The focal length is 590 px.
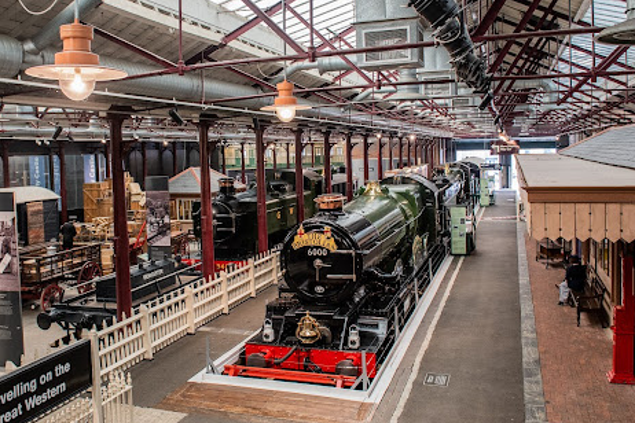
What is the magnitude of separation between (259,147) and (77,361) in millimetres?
13365

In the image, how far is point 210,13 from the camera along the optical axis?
12504 millimetres

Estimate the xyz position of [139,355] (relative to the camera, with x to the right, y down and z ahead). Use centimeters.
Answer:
(-357, 287, 1159)

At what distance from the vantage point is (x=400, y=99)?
17.2m

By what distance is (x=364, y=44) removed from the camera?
35.9ft

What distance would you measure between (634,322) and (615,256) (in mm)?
2159

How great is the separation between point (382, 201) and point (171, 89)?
619cm

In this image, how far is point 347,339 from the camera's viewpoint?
10805 mm

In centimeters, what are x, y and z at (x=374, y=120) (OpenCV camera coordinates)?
(266, -433, 2781)

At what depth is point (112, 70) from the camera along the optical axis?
5.42 meters

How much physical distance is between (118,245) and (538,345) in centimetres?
899

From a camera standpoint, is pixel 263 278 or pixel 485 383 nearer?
pixel 485 383

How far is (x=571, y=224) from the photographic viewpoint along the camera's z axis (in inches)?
271

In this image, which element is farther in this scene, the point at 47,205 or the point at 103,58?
the point at 47,205

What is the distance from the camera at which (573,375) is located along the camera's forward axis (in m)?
10.5

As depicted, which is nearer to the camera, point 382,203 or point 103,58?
point 103,58

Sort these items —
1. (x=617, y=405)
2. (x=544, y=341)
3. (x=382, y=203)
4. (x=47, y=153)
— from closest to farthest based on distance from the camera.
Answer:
1. (x=617, y=405)
2. (x=544, y=341)
3. (x=382, y=203)
4. (x=47, y=153)

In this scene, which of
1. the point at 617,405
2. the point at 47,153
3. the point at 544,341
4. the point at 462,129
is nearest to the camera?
the point at 617,405

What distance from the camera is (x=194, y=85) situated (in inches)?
496

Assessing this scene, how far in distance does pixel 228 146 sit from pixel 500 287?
34706 mm

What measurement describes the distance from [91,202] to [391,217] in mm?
18436

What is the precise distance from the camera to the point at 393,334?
1203cm

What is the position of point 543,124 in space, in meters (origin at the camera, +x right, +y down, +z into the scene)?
(19.41, -7.59, 52.13)
